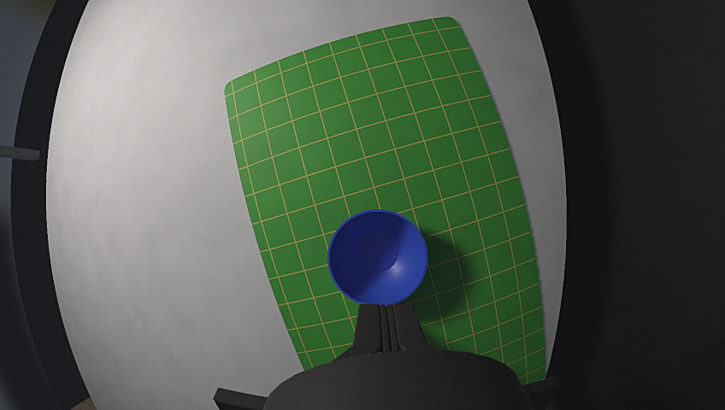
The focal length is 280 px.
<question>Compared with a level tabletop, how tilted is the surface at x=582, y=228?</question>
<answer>90 degrees</answer>
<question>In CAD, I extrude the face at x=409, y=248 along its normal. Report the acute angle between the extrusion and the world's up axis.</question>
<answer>46 degrees</answer>
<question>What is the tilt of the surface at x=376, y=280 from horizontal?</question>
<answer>42 degrees</answer>
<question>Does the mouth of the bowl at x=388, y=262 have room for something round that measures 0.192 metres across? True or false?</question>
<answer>false</answer>
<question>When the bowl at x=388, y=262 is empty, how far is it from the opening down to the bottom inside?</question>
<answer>0.041 metres</answer>
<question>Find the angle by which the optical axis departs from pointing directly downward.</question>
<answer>4 degrees</answer>
